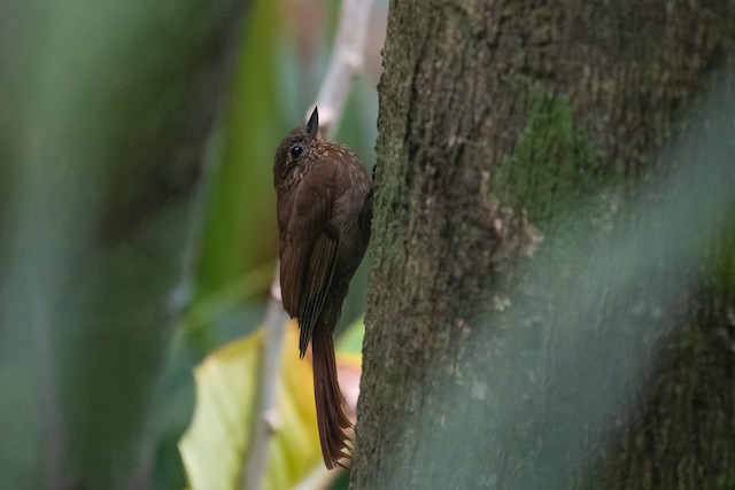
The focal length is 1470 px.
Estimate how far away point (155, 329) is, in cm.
53.9
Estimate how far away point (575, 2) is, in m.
0.373
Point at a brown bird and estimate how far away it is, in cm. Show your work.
Position in the image: (322, 256)
Edges: (315, 108), (329, 466)
Span in the image = sqrt((329 - 315)^2 + (466 - 108)^2) = 358 px
Physical span: about 14.5 cm
Depth = focal length * physical span / span in the image = 1470 * 14.5 / 358 = 59.5 cm
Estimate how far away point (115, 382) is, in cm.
53.9
